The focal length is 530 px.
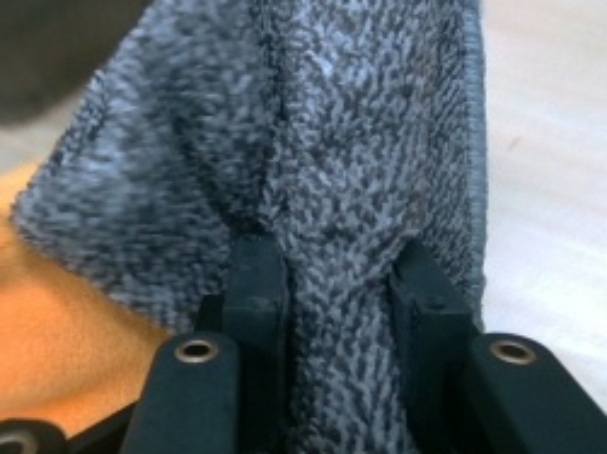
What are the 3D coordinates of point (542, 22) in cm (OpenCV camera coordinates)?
(12.5, -10.7, 28.3)

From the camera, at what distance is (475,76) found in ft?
0.37

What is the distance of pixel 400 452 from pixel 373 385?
1.0 centimetres

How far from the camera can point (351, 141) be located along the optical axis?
3.51 inches

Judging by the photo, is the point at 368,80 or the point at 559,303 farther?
the point at 559,303

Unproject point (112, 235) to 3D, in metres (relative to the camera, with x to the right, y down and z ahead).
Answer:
(-0.034, 0.002, 0.092)

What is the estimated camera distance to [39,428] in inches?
2.41

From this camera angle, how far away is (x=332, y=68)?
8.9 cm

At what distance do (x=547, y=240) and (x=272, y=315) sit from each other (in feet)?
0.59

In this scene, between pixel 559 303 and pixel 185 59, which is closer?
pixel 185 59

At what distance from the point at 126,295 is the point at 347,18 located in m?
0.07

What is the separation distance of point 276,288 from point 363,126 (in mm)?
32

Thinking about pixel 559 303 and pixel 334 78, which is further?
pixel 559 303

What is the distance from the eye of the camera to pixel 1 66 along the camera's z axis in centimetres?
23.0

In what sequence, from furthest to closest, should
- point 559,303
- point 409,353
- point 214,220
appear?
1. point 559,303
2. point 214,220
3. point 409,353

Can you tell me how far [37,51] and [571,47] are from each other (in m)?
0.26

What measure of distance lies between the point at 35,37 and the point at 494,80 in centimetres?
21.8

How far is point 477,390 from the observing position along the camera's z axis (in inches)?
2.64

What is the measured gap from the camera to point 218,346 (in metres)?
0.07

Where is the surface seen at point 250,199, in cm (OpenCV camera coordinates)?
(-1.0, -0.5, 9.9)

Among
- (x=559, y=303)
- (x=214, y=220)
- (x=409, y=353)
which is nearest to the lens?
(x=409, y=353)

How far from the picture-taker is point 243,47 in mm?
94

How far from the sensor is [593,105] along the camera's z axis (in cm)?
25.4
